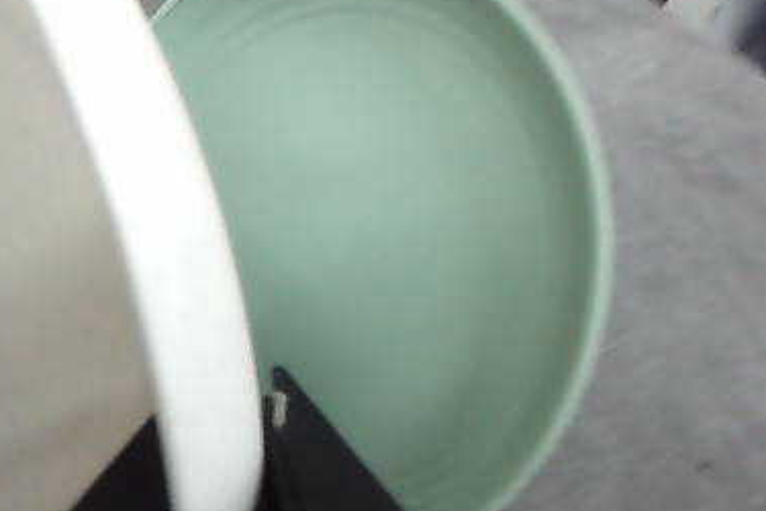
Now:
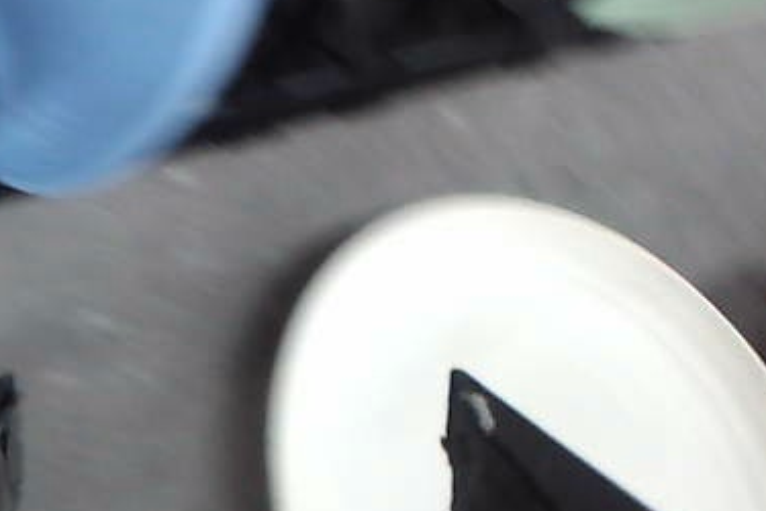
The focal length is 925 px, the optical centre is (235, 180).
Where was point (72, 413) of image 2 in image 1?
out of view
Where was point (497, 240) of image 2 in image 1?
out of view
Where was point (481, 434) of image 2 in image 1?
on the gripper
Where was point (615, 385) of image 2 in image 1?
out of view
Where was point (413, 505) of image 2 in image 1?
out of view
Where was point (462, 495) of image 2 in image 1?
on the gripper
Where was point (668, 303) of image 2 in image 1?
out of view
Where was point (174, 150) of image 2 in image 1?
out of view
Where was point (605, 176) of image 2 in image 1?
out of view
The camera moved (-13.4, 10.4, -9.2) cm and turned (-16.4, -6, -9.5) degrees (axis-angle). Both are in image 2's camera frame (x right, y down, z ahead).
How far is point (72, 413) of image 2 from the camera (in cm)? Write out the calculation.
In image 1: out of view, so can't triangulate
Estimated depth ≈ 29.8 cm
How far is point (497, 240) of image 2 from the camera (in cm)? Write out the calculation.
In image 1: out of view, so can't triangulate
Estimated depth ≈ 35.2 cm
